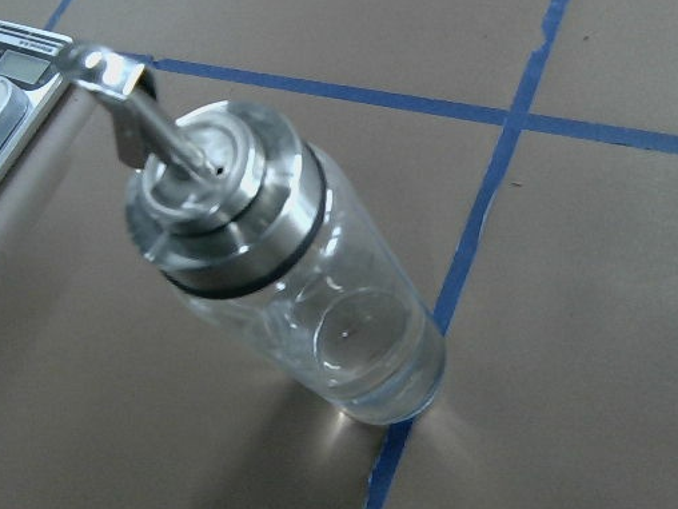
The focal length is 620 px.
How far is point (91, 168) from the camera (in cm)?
41.4
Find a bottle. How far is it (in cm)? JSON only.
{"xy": [244, 214], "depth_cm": 14.9}
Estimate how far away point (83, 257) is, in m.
0.38
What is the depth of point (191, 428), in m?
0.31
